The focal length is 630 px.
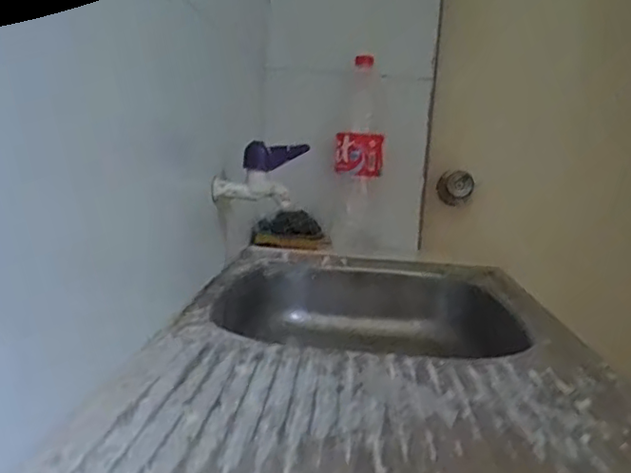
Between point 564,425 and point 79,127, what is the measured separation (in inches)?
23.10

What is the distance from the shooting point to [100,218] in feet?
2.458

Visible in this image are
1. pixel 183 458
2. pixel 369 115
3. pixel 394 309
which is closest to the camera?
pixel 183 458

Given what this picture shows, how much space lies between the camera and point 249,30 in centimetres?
97.9

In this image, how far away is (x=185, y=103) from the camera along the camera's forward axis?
768 mm

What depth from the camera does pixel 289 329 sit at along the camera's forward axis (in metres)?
0.932

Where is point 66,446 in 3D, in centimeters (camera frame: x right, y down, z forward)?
(-14.6, 12.4, 37.2)

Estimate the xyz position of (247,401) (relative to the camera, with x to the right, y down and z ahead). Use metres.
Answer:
(-0.050, 0.120, 0.463)

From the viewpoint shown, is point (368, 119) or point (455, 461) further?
point (368, 119)

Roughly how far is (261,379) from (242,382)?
0.052 feet

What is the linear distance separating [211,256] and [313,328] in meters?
0.226

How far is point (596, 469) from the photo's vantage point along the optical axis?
1.283 ft

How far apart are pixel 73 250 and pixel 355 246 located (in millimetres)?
528

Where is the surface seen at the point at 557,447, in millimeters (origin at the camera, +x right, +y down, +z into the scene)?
(157, 137, 412)

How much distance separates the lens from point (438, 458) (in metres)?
0.390

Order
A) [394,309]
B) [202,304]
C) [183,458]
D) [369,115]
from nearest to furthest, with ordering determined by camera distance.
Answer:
[183,458] → [202,304] → [394,309] → [369,115]

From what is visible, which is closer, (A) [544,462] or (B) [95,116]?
(A) [544,462]

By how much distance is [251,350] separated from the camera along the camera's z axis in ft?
1.866

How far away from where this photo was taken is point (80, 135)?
728 millimetres

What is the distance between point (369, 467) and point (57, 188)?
524 millimetres

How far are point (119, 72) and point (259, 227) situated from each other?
417 millimetres

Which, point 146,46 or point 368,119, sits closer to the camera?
point 146,46

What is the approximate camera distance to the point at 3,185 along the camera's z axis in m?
0.716
